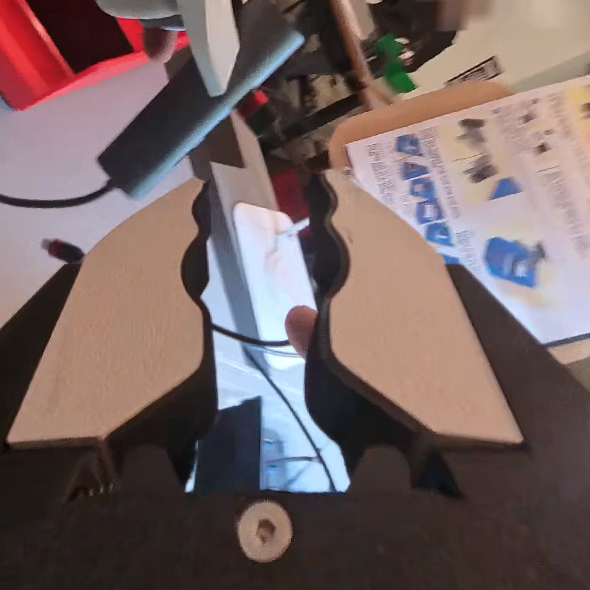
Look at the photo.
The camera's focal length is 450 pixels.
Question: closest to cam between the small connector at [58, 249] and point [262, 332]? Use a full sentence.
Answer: Of point [262, 332] and the small connector at [58, 249], the one nearer the lens is the small connector at [58, 249].

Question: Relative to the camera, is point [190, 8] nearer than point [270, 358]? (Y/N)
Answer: Y.

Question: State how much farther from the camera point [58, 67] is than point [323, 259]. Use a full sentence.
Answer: The camera's distance to point [58, 67] is greater than its distance to point [323, 259] by 27.7cm.

